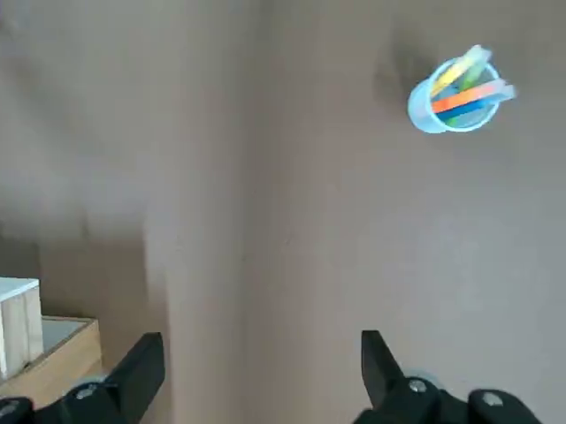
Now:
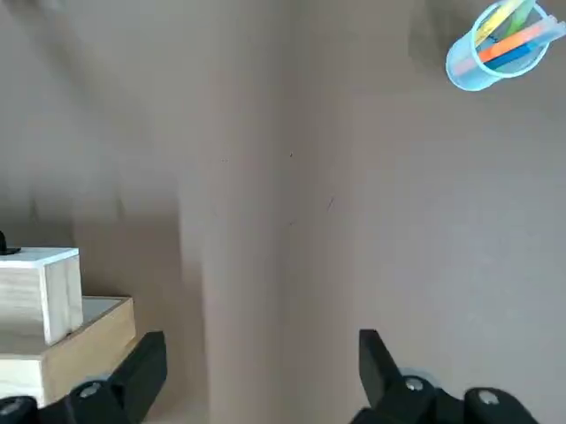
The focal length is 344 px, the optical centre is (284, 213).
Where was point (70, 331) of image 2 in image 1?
[28, 362]
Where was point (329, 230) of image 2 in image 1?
[291, 261]
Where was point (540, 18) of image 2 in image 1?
[492, 78]
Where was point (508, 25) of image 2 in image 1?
[462, 80]
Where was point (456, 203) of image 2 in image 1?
[413, 240]
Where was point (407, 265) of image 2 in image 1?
[365, 296]
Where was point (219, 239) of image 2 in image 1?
[184, 266]
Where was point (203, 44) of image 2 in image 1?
[169, 73]
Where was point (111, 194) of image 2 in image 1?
[76, 218]
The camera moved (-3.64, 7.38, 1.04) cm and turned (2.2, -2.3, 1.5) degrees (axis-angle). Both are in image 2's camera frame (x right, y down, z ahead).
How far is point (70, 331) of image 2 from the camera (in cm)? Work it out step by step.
In image 1: (28, 362)
Lens distortion: small
Without the rotation = (28, 362) rotated by (-2.2, 2.3, -1.5) degrees = (49, 380)
Parallax in y = 380 - 331 = 49 px
Pixels from centre = 380 - 213 = 167 px
Depth = (focal length * move down - pixels from centre * move ahead) / parallax = (344 * 7.38 - 167 * 1.04) / 49 = (2538.72 - 173.68) / 49 = 2365.04 / 49 = 48.3 cm
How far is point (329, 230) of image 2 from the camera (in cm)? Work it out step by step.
In image 1: (291, 261)
Lens distortion: small
Without the rotation = (291, 261) rotated by (-2.2, 2.3, -1.5) degrees = (306, 274)
Parallax in y = 274 - 230 = 44 px
Pixels from centre = 274 - 213 = 61 px
Depth = (focal length * move down - pixels from centre * move ahead) / parallax = (344 * 7.38 - 61 * 1.04) / 44 = (2538.72 - 63.44) / 44 = 2475.28 / 44 = 56.3 cm
